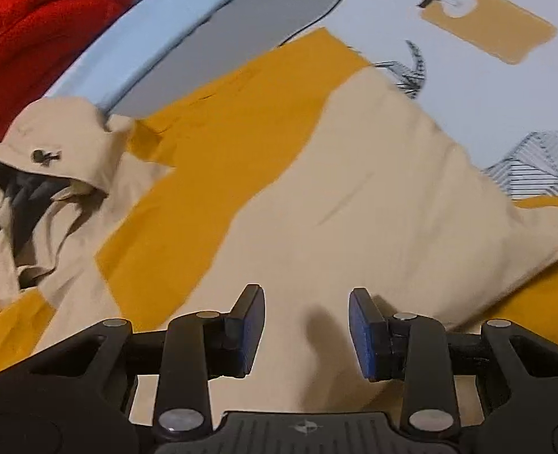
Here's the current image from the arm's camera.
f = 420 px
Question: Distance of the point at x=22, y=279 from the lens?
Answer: 0.364 m

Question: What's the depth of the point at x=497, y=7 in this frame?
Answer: 0.262 m

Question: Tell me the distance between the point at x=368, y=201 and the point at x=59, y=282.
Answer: 0.269 m

